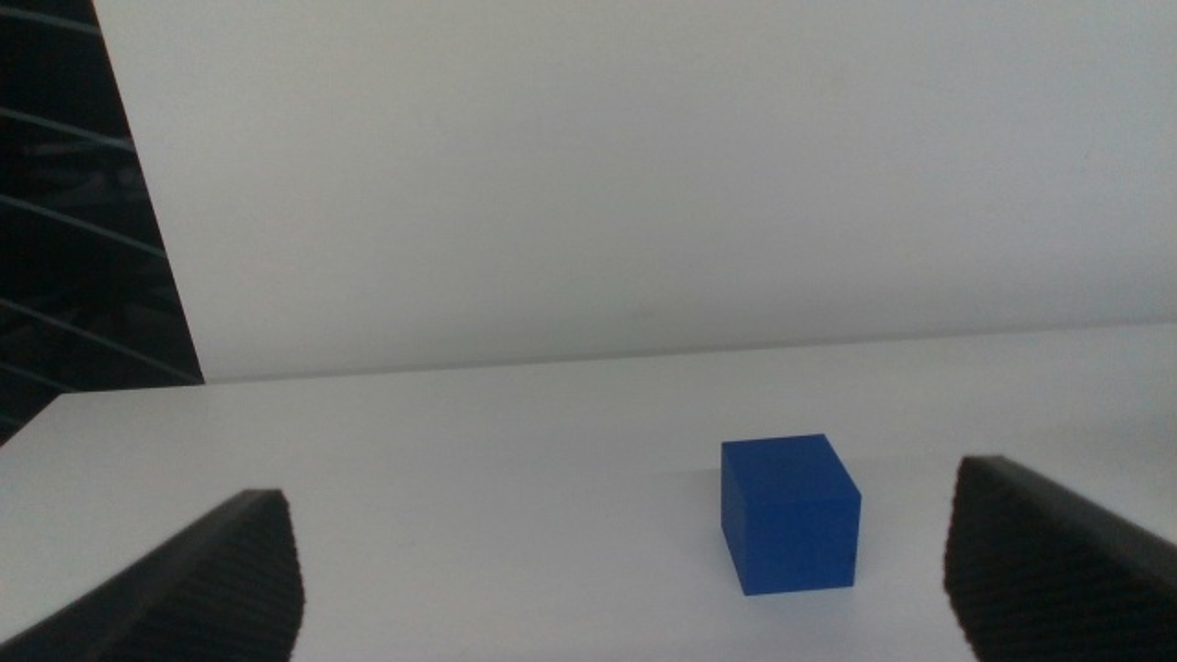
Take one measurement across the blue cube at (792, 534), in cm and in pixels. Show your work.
True size ≈ 6.8 cm
Opposite edges: (785, 438), (797, 591)
Apparent size = √((797 - 785)² + (591 - 438)²) = 153 px
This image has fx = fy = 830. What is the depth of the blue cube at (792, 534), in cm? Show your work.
Distance = focal length · true size / apparent size = 830 · 6.8 / 153 = 36.9 cm
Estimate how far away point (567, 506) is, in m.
0.443
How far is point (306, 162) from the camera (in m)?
0.572
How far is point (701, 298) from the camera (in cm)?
62.9
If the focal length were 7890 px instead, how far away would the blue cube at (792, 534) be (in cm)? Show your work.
Distance = focal length · true size / apparent size = 7890 · 6.8 / 153 = 350.7 cm
